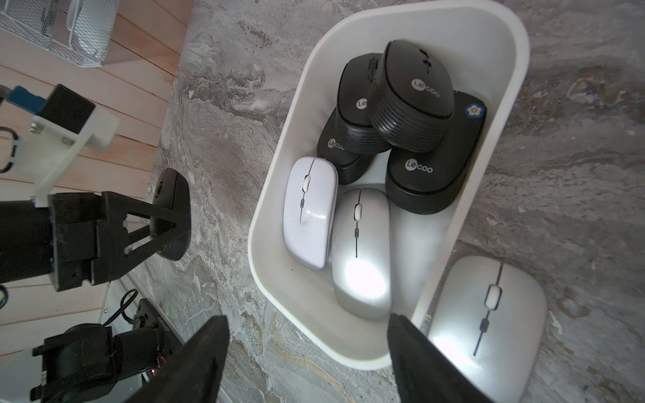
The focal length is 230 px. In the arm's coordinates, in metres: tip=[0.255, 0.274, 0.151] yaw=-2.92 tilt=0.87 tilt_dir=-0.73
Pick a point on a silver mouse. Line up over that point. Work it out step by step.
Silver mouse: at (361, 265)
Spot straight below the gripper: (390, 288)
Error right in the image ≈ -0.024 m
Error up in the image ≈ 0.017 m
Image right, in the arm's axes = (cos(yaw), sin(yaw)) = (cos(-2.92), sin(-2.92)) = (-0.976, -0.220)
Image up, in the arm's axes = (-sin(yaw), cos(yaw)) = (0.220, -0.976)
Move = error right × image right + error up × image up = -0.024 × (-0.976, -0.220) + 0.017 × (0.220, -0.976) = (0.027, -0.011) m
Goal = tip + move = (0.255, 0.274) + (0.027, -0.011) = (0.282, 0.263) m
Distance to move = √(0.027² + (-0.011)²) = 0.029 m
Already lined up (within 0.02 m)? 0.029 ≥ 0.02, so no
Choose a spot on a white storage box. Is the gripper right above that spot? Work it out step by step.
White storage box: at (473, 34)
Spot straight below the gripper: (390, 288)
Error right in the image ≈ 0.076 m
Error up in the image ≈ 0.164 m
Image right, in the arm's axes = (cos(yaw), sin(yaw)) = (cos(-2.92), sin(-2.92)) = (-0.976, -0.220)
Image up, in the arm's axes = (-sin(yaw), cos(yaw)) = (0.220, -0.976)
Move = error right × image right + error up × image up = 0.076 × (-0.976, -0.220) + 0.164 × (0.220, -0.976) = (-0.038, -0.177) m
Goal = tip + move = (0.255, 0.274) + (-0.038, -0.177) = (0.217, 0.097) m
Distance to move = √((-0.038)² + (-0.177)²) = 0.181 m
Lined up (within 0.02 m)? 0.181 ≥ 0.02, so no
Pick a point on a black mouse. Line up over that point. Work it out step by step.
Black mouse: at (411, 99)
Spot straight below the gripper: (390, 288)
Error right in the image ≈ 0.037 m
Error up in the image ≈ 0.119 m
Image right, in the arm's axes = (cos(yaw), sin(yaw)) = (cos(-2.92), sin(-2.92)) = (-0.976, -0.220)
Image up, in the arm's axes = (-sin(yaw), cos(yaw)) = (0.220, -0.976)
Move = error right × image right + error up × image up = 0.037 × (-0.976, -0.220) + 0.119 × (0.220, -0.976) = (-0.010, -0.124) m
Goal = tip + move = (0.255, 0.274) + (-0.010, -0.124) = (0.245, 0.150) m
Distance to move = √((-0.010)² + (-0.124)²) = 0.124 m
Already lined up (within 0.02 m)? 0.124 ≥ 0.02, so no
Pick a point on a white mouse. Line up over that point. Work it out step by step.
White mouse: at (312, 185)
Spot straight below the gripper: (390, 288)
Error right in the image ≈ -0.061 m
Error up in the image ≈ 0.087 m
Image right, in the arm's axes = (cos(yaw), sin(yaw)) = (cos(-2.92), sin(-2.92)) = (-0.976, -0.220)
Image up, in the arm's axes = (-sin(yaw), cos(yaw)) = (0.220, -0.976)
Move = error right × image right + error up × image up = -0.061 × (-0.976, -0.220) + 0.087 × (0.220, -0.976) = (0.079, -0.071) m
Goal = tip + move = (0.255, 0.274) + (0.079, -0.071) = (0.334, 0.203) m
Distance to move = √(0.079² + (-0.071)²) = 0.106 m
Already lined up (within 0.02 m)? 0.106 ≥ 0.02, so no
